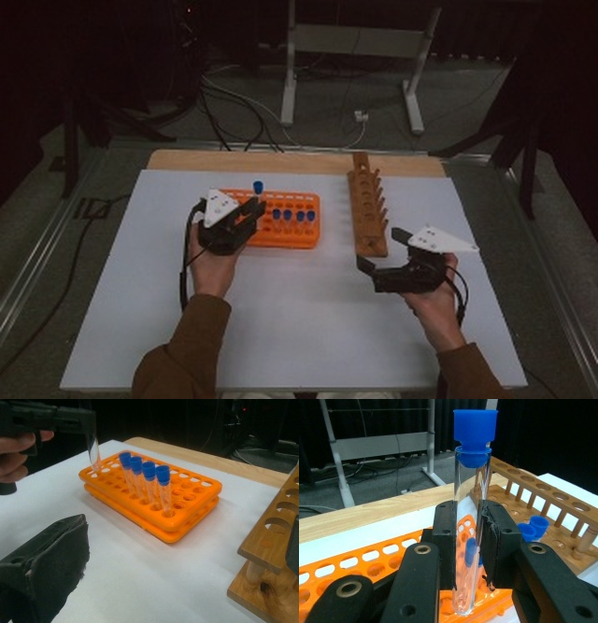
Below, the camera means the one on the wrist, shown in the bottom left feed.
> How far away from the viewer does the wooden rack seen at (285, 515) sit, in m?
~0.184 m
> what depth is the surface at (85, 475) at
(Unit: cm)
~38.6 cm
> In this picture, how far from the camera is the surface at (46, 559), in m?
~0.064 m
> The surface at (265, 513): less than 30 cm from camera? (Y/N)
Y
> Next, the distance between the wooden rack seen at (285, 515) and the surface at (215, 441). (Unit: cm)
~157.1 cm
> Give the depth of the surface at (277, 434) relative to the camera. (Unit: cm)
~138.8 cm
